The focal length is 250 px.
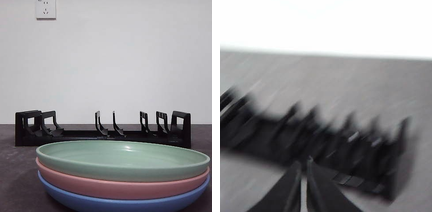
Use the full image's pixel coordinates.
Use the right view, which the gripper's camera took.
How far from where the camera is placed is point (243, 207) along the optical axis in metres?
0.435

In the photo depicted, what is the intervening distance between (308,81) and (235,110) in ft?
0.786

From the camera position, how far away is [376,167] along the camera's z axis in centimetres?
44.6

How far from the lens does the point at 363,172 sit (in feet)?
1.436

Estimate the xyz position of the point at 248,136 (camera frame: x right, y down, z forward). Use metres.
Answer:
(-0.170, 0.068, 0.547)

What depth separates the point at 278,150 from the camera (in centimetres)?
48.3

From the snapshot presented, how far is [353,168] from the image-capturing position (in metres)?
0.451

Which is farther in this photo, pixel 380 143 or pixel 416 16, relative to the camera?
pixel 416 16

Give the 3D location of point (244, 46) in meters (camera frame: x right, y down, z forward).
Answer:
(-0.300, -0.219, 0.925)

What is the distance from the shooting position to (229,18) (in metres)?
0.868

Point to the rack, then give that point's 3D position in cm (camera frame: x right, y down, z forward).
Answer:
[304, 140], at (-4.2, 6.7, 49.4)

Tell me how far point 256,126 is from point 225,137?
0.238ft

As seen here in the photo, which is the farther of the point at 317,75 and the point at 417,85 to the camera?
the point at 317,75

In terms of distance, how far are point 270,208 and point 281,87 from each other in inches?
25.48

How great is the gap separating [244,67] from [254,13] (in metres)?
0.178

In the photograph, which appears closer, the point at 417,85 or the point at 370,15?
the point at 417,85

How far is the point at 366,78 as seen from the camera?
0.691 metres

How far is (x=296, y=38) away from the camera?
828 mm
